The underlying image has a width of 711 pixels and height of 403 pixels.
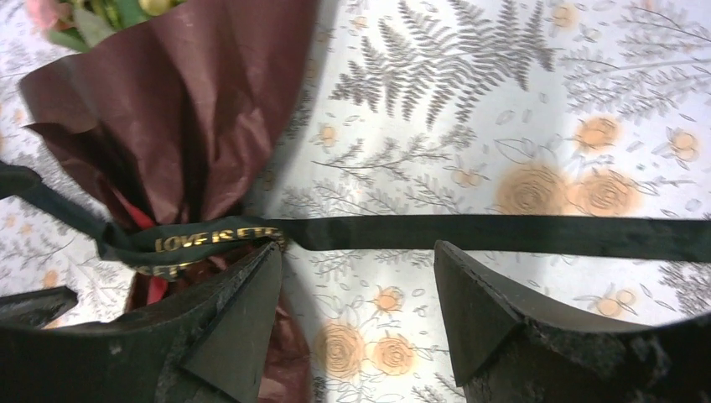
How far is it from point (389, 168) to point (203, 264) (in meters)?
0.14

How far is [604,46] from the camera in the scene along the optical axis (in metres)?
0.23

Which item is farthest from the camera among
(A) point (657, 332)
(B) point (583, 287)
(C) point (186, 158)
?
(C) point (186, 158)

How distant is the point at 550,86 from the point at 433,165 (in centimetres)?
9.1

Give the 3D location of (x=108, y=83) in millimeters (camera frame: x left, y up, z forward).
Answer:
(160, 78, 229)

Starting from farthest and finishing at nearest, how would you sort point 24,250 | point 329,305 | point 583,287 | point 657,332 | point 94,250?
point 24,250 > point 94,250 > point 329,305 > point 583,287 > point 657,332

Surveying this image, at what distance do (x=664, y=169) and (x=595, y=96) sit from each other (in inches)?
2.30

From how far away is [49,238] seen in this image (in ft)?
1.23

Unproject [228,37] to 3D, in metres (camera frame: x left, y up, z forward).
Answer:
(0.087, 0.112, 0.240)

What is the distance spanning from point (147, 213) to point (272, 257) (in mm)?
164

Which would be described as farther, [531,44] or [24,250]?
[24,250]

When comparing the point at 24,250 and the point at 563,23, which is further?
the point at 24,250

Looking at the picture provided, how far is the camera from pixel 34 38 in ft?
1.33

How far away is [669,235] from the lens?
0.686 ft

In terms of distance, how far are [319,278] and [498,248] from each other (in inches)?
5.15

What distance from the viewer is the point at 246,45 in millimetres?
237

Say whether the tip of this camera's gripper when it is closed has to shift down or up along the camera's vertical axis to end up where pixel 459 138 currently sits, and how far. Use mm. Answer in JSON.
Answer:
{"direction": "up", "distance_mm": 64}

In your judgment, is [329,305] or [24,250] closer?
[329,305]

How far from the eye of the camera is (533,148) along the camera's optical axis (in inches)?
9.28

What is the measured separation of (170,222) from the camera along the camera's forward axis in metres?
0.24

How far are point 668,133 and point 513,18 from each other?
0.395 ft

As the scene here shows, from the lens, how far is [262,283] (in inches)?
4.69

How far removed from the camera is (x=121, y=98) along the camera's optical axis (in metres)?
0.23

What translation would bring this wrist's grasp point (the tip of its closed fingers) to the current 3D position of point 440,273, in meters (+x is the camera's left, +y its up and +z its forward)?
(-0.031, -0.007, -0.013)

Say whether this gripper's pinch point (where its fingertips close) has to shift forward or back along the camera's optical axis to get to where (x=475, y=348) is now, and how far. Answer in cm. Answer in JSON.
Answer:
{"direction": "back", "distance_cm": 5.3}

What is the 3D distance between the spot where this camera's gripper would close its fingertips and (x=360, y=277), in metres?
0.12

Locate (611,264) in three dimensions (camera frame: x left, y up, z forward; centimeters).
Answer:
(-15.3, -3.6, 21.7)
